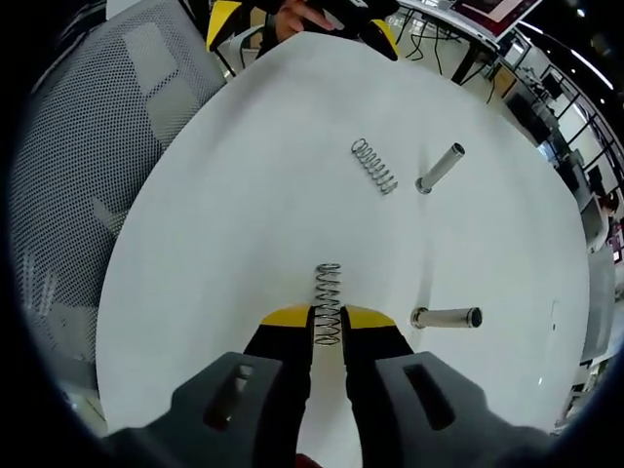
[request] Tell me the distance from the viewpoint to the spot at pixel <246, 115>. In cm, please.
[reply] Relative to the camera, the spot at pixel <246, 115> sits at a depth of 18.1 cm.
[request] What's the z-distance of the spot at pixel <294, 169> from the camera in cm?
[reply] The camera is separated from the spot at pixel <294, 169> by 16.0 cm.
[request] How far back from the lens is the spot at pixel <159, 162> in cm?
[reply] The camera's distance to the spot at pixel <159, 162> comes out to 14.5 cm.
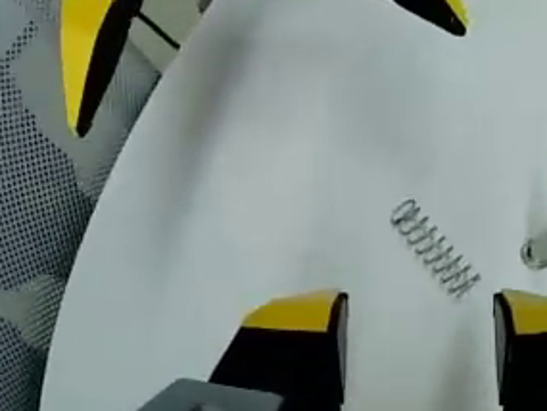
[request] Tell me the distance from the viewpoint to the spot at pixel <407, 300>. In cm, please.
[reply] Relative to the camera, the spot at pixel <407, 300> sits at a depth of 17.9 cm.
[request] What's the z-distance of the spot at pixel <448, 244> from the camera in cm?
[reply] The camera is separated from the spot at pixel <448, 244> by 18.6 cm.
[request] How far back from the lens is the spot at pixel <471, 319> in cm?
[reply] The camera's distance to the spot at pixel <471, 319> comes out to 16.7 cm.
